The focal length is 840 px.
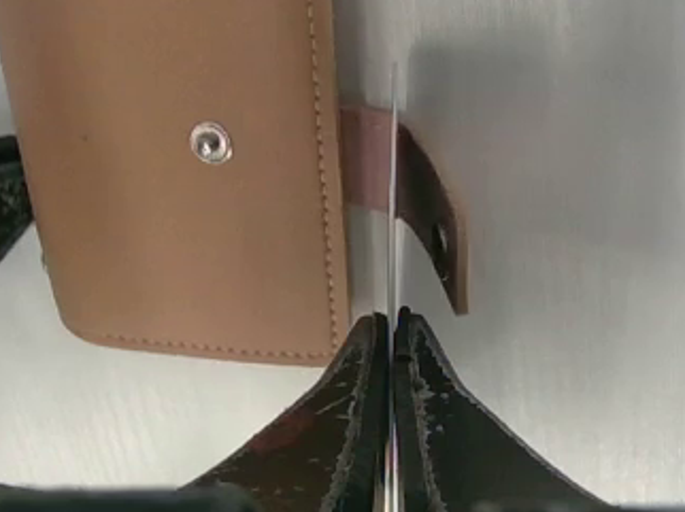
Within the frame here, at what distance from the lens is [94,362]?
0.239 metres

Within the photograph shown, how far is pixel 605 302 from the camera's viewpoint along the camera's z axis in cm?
16.2

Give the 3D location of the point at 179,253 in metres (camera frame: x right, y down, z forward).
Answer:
(-0.035, -0.001, 0.183)

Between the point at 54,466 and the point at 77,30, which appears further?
the point at 54,466

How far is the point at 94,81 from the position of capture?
0.555 feet

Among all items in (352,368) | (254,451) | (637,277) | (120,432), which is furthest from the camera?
(120,432)

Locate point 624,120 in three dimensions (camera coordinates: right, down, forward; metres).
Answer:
(0.050, -0.024, 0.143)

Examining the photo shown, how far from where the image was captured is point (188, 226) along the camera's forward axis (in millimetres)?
179

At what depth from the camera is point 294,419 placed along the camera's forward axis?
0.096 m

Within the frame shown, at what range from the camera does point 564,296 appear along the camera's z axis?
0.165 metres

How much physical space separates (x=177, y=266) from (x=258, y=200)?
0.028 meters

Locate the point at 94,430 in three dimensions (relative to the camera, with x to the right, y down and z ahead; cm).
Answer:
(-7.2, 5.1, 25.4)

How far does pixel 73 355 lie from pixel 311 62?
13.0 centimetres

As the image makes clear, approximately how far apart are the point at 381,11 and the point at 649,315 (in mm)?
78

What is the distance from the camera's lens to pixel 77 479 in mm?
270

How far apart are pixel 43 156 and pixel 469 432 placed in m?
0.128

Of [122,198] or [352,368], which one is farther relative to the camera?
[122,198]

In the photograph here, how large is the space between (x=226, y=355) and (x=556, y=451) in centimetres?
7.7

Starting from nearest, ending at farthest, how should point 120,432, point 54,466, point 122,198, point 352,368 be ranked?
point 352,368
point 122,198
point 120,432
point 54,466

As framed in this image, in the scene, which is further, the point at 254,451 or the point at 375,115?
the point at 375,115

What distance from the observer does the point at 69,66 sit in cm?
17.0

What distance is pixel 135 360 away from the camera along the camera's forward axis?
0.759 feet
